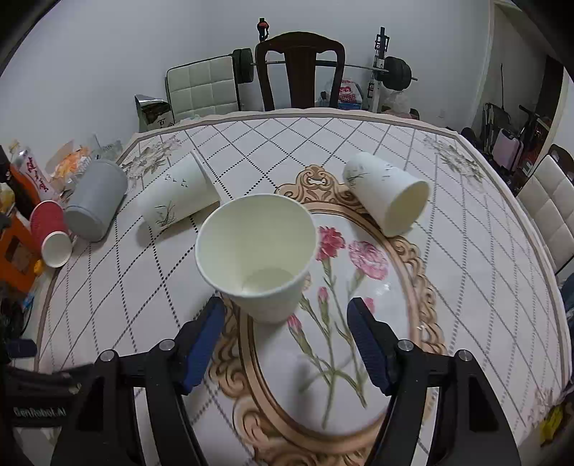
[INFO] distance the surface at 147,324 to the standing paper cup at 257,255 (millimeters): 134
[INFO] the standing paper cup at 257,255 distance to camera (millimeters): 186
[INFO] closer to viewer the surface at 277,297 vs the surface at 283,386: surface at 277,297
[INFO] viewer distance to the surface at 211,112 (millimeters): 1030
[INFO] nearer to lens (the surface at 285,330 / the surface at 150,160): surface at 285,330
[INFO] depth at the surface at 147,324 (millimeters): 180
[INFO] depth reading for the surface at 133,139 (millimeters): 433
